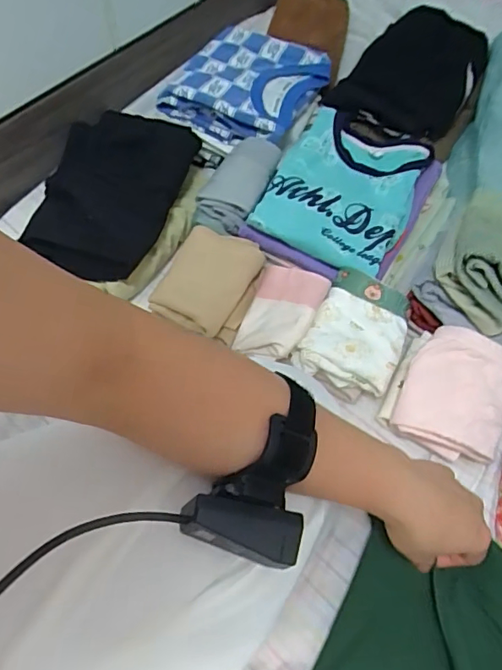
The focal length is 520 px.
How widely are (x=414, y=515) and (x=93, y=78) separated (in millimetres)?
589

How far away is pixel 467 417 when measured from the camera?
44.4 centimetres

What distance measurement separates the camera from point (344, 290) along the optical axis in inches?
20.17

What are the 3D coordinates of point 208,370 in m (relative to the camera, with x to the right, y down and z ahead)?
(-0.024, 0.020, 0.287)

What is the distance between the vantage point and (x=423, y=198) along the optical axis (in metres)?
0.606

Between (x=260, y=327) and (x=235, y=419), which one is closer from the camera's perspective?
(x=235, y=419)

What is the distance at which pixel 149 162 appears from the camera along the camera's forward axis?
1.895 ft

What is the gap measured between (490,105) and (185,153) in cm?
34.4

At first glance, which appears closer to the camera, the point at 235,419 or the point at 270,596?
the point at 235,419

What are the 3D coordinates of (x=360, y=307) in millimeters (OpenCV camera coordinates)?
(106, -27, 502)

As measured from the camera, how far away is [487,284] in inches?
17.68

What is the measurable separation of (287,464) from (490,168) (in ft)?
1.418

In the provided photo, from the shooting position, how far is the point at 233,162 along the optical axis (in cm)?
61.3

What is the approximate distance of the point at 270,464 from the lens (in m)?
0.308

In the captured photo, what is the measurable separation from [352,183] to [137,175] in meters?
0.239

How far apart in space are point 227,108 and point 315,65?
0.519 ft

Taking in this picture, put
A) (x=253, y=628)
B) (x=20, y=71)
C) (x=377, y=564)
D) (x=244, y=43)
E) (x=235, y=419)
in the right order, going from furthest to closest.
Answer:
(x=244, y=43) > (x=20, y=71) > (x=377, y=564) > (x=253, y=628) > (x=235, y=419)

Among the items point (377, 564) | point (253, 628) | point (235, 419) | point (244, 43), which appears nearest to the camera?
point (235, 419)

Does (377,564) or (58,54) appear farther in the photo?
(58,54)

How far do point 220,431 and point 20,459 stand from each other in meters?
0.163

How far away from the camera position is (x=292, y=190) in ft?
1.834

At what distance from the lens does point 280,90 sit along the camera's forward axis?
2.157ft

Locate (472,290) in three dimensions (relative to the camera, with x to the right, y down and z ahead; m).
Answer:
(0.195, -0.039, 0.456)
